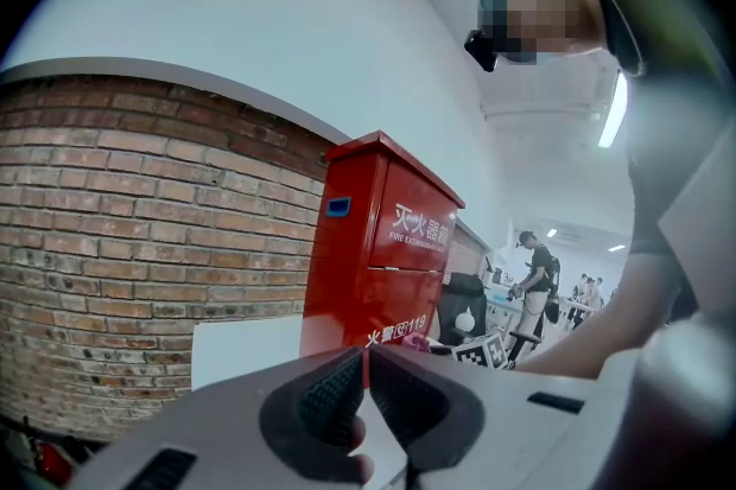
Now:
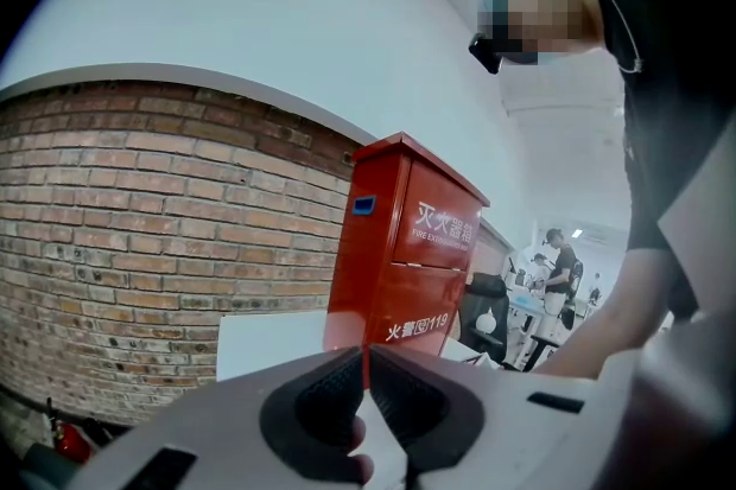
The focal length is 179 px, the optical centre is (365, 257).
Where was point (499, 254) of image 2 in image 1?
[475, 254]
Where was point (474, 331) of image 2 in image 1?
[453, 330]
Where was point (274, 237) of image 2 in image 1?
[247, 241]
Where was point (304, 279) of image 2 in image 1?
[280, 284]
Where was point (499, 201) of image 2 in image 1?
[474, 202]
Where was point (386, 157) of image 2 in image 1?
[362, 156]
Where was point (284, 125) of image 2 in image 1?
[258, 124]
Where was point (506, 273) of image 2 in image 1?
[483, 272]
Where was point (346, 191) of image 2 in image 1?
[320, 192]
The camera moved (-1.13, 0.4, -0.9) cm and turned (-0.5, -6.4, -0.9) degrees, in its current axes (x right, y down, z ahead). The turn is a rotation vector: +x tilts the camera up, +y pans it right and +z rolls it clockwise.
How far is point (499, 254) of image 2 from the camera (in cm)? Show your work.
In image 1: (475, 254)
Lens distortion: too large to triangulate
Depth by eye ~ 234.8 cm
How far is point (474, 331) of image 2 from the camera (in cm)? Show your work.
In image 1: (453, 330)
Lens distortion: too large to triangulate
Depth by eye ~ 88.6 cm
